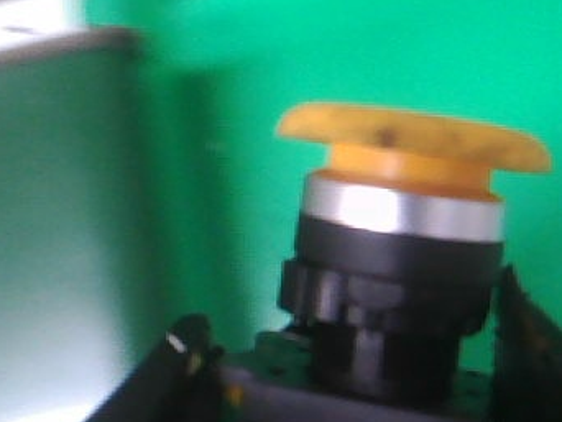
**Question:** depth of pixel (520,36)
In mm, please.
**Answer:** 256 mm

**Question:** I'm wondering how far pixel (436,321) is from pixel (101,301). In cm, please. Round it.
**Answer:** 11 cm

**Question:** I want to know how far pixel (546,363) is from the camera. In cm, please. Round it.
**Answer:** 9 cm

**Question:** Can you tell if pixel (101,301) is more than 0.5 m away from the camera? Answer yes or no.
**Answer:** No

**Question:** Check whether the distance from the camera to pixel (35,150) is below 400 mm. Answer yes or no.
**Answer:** Yes

